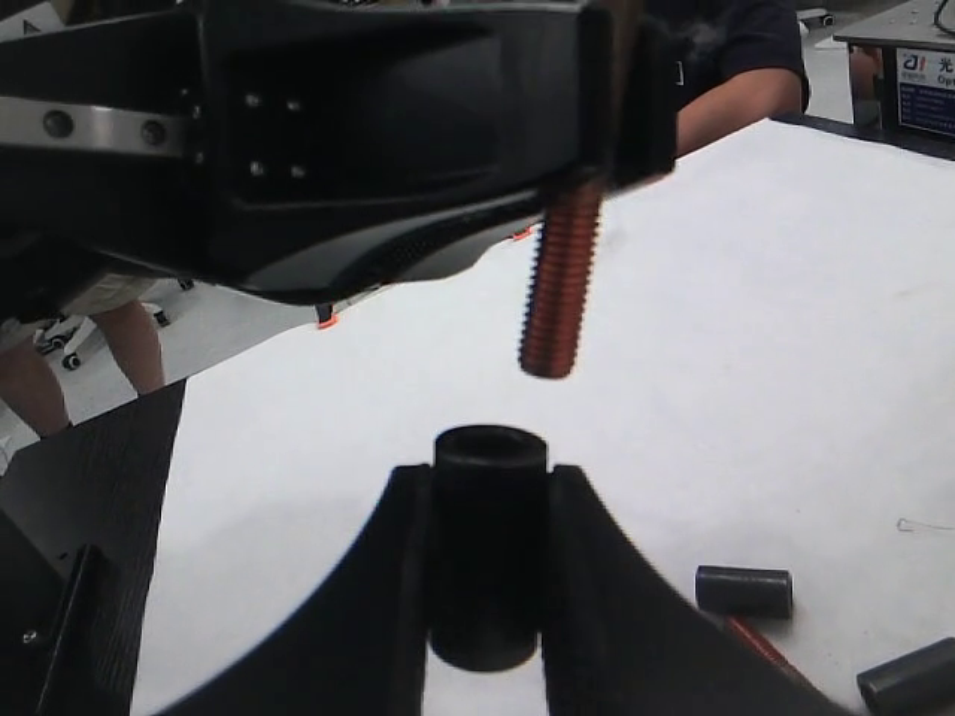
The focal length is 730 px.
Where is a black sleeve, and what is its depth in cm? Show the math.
Position in the image: (488, 545)
Opposite edges: (478, 672), (494, 425)
Size in the image = sqrt((494 - 478)**2 + (672 - 425)**2) = 248 px
Real size ~ 3.6 cm
Distance = focal length * real size / size in the image = 730 * 3.6 / 248 = 10.6 cm
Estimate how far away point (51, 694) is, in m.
0.368
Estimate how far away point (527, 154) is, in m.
0.105
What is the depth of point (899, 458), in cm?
33.0
